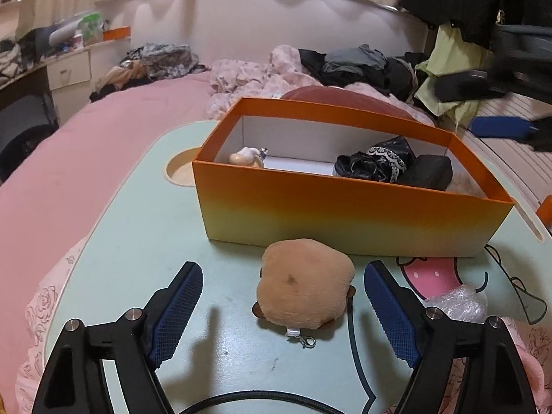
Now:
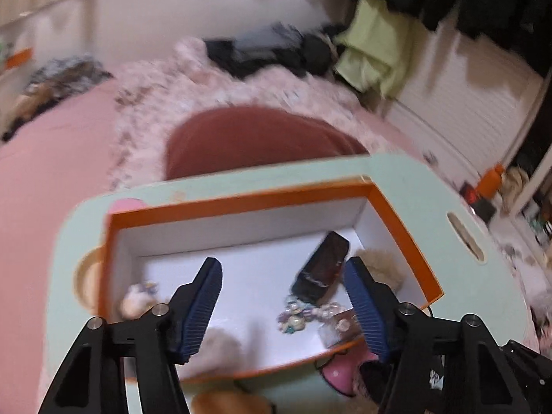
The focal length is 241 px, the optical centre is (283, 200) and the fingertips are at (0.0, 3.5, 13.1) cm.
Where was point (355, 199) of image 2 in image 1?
[438, 146]
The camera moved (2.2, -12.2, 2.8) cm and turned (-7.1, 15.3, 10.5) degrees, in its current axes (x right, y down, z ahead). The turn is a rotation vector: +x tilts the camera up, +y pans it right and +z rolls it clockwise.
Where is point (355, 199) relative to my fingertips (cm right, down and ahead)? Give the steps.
Same point in image 1: (438, 146)
Lens distortion: too large to triangulate
Depth ≈ 22.7 cm
Right of the camera ≈ 7.1 cm
Down from the camera ≈ 0.0 cm
From the fingertips = (right, down, depth) - fingertips = (7.1, 0.0, 22.7) - (0.0, 3.5, 13.1) = (7.1, -3.5, 9.6) cm
Between the fingers? no
